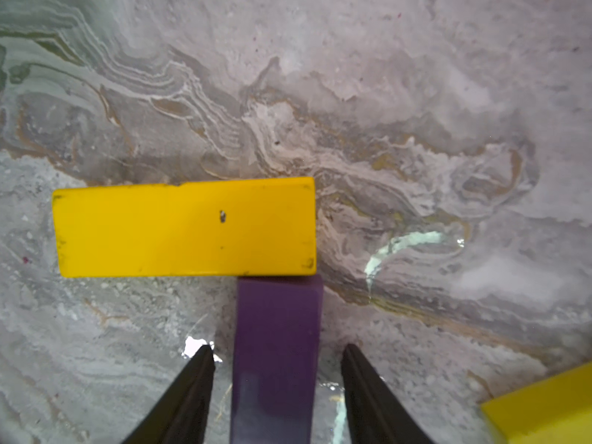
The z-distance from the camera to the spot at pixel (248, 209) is 0.08 m.
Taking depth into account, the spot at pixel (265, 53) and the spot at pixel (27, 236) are 0.12 m apart.
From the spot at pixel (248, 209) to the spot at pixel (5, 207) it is 0.11 m.
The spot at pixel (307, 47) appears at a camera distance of 0.09 m.
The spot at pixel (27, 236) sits 0.10 m from the camera.
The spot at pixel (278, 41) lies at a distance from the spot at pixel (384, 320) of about 0.10 m.
